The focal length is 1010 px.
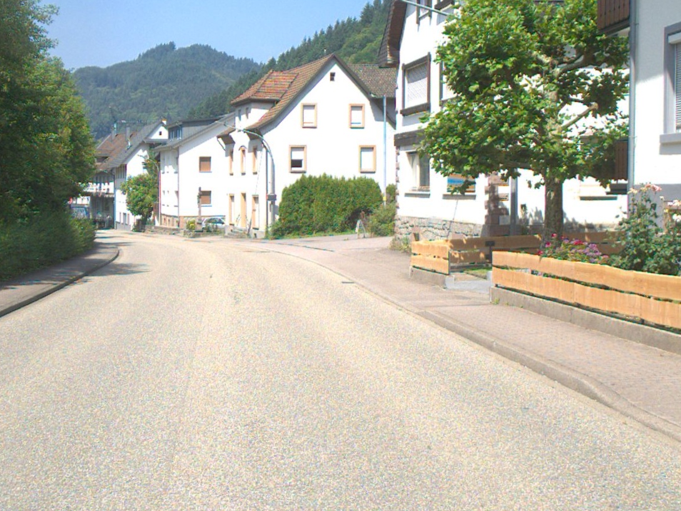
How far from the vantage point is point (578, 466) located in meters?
6.68

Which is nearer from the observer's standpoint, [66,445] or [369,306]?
[66,445]

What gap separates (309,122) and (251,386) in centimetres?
5991

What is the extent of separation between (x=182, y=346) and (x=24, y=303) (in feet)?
25.9

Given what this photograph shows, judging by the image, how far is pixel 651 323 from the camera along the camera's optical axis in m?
12.1

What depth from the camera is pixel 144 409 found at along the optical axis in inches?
317

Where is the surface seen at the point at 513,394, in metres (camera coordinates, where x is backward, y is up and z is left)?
(-9.33, -1.20, -1.54)

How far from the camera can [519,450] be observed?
23.2ft

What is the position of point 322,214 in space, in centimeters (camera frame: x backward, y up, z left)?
(-6364, 248, 113)

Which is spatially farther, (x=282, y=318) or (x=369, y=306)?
(x=369, y=306)

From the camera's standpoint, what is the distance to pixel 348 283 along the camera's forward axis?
24.8 meters

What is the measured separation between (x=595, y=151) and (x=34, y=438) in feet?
62.1

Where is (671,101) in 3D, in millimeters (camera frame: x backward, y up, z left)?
(-16806, 2395, -5342)

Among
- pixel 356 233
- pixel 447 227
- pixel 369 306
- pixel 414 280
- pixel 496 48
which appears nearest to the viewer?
pixel 369 306

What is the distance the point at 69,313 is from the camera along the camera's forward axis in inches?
665

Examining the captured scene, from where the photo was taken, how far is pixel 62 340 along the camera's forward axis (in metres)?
13.1

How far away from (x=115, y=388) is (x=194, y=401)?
116 cm

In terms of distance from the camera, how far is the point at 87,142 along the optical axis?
53.9m

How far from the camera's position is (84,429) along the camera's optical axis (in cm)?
752

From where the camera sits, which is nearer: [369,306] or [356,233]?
[369,306]

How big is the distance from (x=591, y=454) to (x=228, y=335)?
6982mm

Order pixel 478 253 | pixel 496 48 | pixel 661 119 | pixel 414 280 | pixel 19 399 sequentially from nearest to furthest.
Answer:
pixel 19 399
pixel 661 119
pixel 496 48
pixel 414 280
pixel 478 253

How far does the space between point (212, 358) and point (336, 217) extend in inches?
2082
